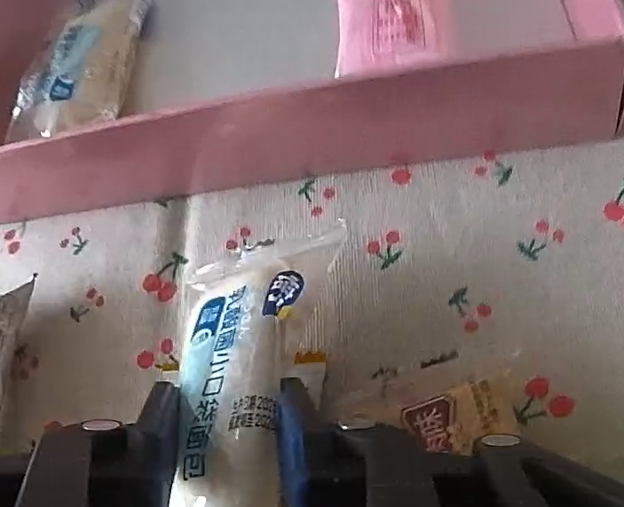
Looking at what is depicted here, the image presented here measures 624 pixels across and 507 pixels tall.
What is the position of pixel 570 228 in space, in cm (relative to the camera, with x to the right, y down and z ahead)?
(7.7, -0.7, 18.6)

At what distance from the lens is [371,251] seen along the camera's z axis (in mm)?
201

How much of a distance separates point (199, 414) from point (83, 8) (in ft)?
0.731

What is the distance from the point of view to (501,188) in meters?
0.199

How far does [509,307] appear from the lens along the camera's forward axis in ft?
0.594

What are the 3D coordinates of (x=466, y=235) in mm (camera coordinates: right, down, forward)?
(46, -5, 195)

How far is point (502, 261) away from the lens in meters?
0.188

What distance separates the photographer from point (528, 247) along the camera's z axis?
18.8 centimetres

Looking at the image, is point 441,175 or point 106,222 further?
point 106,222

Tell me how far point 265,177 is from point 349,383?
75 millimetres

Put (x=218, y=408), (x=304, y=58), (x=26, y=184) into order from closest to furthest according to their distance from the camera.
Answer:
(x=218, y=408)
(x=26, y=184)
(x=304, y=58)

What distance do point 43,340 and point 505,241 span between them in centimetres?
15.6

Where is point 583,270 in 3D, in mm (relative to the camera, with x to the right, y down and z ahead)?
(78, 5, 179)

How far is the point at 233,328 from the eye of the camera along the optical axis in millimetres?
137

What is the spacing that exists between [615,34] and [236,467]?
142mm

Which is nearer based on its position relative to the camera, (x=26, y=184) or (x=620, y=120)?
(x=620, y=120)

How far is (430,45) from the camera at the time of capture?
0.197m

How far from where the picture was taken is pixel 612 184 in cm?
18.8

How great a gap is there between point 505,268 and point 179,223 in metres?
0.110

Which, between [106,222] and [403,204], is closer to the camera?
[403,204]

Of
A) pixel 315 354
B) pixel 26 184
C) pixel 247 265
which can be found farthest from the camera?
pixel 26 184

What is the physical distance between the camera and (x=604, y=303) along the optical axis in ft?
0.568

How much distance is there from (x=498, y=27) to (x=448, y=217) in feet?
0.263
